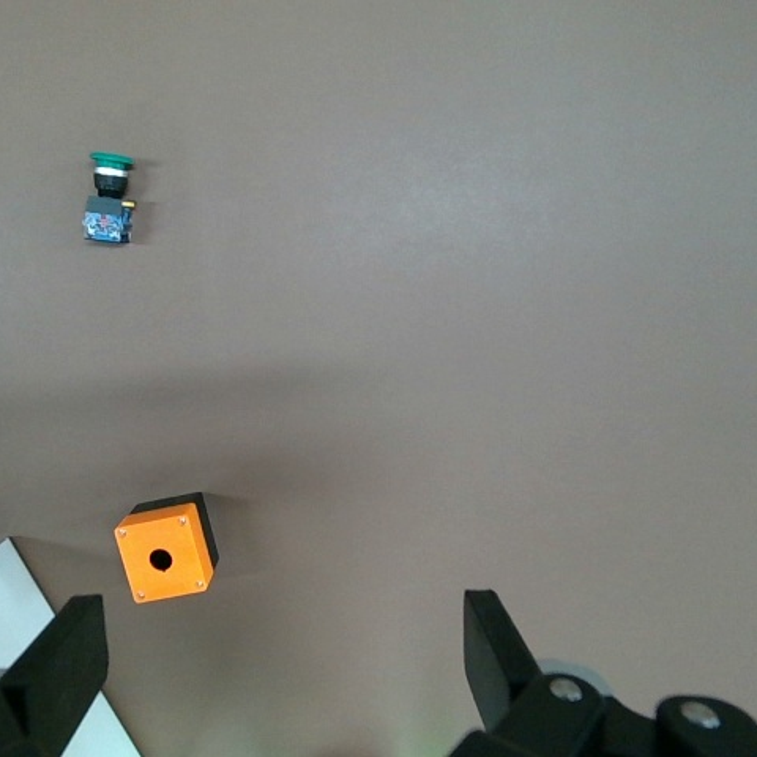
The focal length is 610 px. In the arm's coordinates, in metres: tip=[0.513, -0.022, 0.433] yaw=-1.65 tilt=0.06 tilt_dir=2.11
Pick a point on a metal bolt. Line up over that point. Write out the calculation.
Metal bolt: pixel (697, 713)
Where the gripper would land: (333, 372)
Gap right in the image ≈ 0.073 m
Gap up in the image ≈ 0.018 m, after correcting for the viewing angle (in raw pixels, the point is below the landing spot)
Image right, in the arm's axes = (cos(yaw), sin(yaw)) = (cos(-1.65), sin(-1.65)) = (-0.079, -0.997)
Image up, in the arm's axes = (-sin(yaw), cos(yaw)) = (0.997, -0.079)
Move = gap right × image right + gap up × image up = 0.073 × (-0.079, -0.997) + 0.018 × (0.997, -0.079) = (0.012, -0.074) m
Target = tip + move = (0.513, -0.022) + (0.012, -0.074) = (0.525, -0.096) m
Distance to move = √(0.012² + (-0.074)²) = 0.075 m
Lined up before moving (within 0.02 m)? 0.075 ≥ 0.02, so no
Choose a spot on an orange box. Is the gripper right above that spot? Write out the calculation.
Orange box: pixel (166, 543)
Where the gripper would land: (333, 372)
Gap right in the image ≈ -0.155 m
Gap up in the image ≈ -0.151 m
Image right, in the arm's axes = (cos(yaw), sin(yaw)) = (cos(-1.65), sin(-1.65)) = (-0.079, -0.997)
Image up, in the arm's axes = (-sin(yaw), cos(yaw)) = (0.997, -0.079)
Move = gap right × image right + gap up × image up = -0.155 × (-0.079, -0.997) + (-0.151) × (0.997, -0.079) = (-0.138, 0.166) m
Target = tip + move = (0.513, -0.022) + (-0.138, 0.166) = (0.375, 0.144) m
Distance to move = √((-0.138)² + 0.166²) = 0.216 m
Lined up (within 0.02 m)? 0.216 ≥ 0.02, so no
